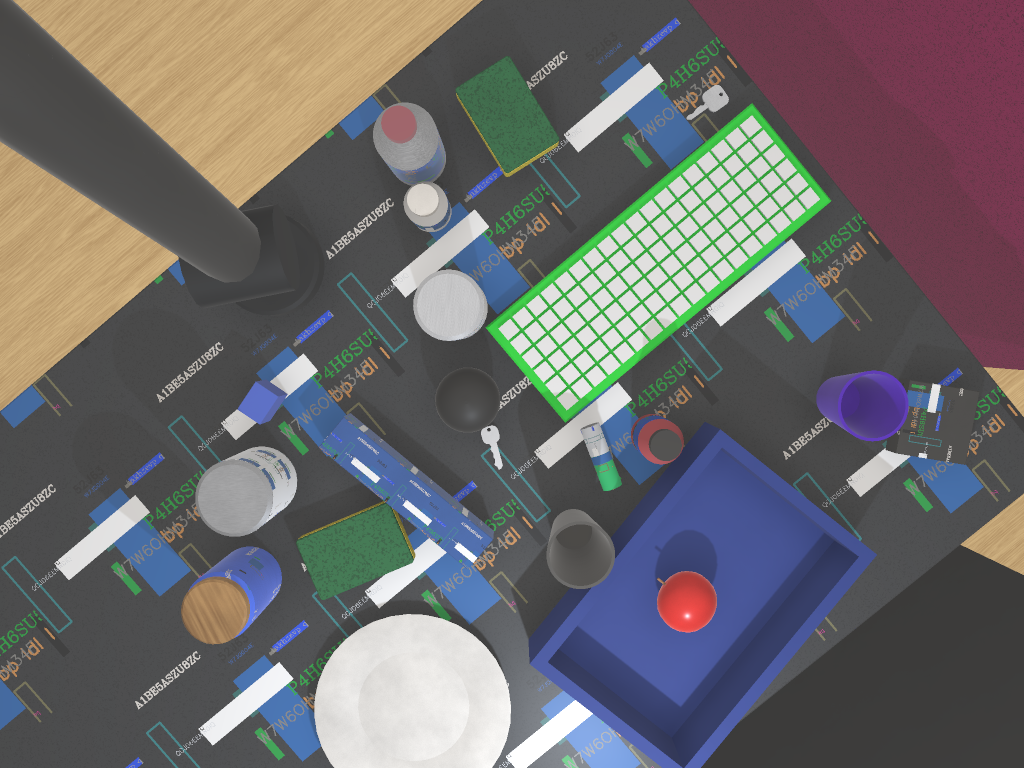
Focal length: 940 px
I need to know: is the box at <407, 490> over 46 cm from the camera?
Yes.
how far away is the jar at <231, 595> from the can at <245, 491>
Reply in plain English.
Roughly 9.7 cm in a straight line.
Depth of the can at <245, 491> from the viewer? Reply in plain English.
The depth is 89.5 cm.
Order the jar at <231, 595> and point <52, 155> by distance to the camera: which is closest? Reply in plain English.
Point <52, 155> is nearer.
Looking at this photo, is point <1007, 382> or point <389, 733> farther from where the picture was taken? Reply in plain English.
It would be point <1007, 382>.
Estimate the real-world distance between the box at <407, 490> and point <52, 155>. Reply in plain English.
About 52.2 cm, straight-line.
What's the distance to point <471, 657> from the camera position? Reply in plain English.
100.4 cm.
